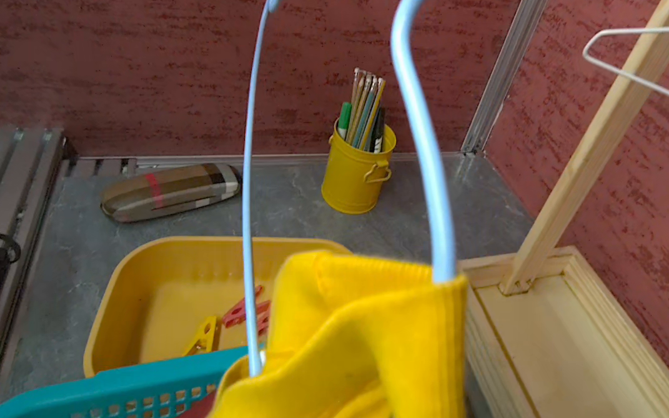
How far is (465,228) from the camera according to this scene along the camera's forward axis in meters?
0.691

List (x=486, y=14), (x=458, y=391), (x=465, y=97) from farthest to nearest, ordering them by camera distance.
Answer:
(x=465, y=97), (x=486, y=14), (x=458, y=391)

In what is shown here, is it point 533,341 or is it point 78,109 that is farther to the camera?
point 78,109

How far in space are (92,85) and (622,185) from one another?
2.567ft

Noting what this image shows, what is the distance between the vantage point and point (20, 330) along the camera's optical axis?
494mm

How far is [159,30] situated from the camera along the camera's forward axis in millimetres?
617

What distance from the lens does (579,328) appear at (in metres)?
0.569

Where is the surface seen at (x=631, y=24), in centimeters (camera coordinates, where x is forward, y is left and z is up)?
(52.0, -43.9, 25.3)

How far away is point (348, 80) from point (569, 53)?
39.0 cm

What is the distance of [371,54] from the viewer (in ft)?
2.322

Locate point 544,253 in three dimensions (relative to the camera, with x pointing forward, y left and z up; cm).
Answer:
(54.6, -29.1, -5.9)

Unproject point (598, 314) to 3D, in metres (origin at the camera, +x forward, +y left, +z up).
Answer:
(0.570, -0.387, -0.146)

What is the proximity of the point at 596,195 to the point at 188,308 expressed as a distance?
59.4cm

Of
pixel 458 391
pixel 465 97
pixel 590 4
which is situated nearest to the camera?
pixel 458 391

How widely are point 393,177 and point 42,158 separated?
0.493m

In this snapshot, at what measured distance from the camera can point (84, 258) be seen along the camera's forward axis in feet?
1.825

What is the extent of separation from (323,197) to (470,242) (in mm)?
245

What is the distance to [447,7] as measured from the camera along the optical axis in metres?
0.676

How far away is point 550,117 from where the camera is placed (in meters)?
0.694

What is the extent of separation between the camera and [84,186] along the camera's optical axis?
24.74 inches

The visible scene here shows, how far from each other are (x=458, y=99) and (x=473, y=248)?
0.316 metres

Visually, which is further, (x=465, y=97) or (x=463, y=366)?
(x=465, y=97)

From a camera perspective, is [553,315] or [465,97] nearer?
[553,315]
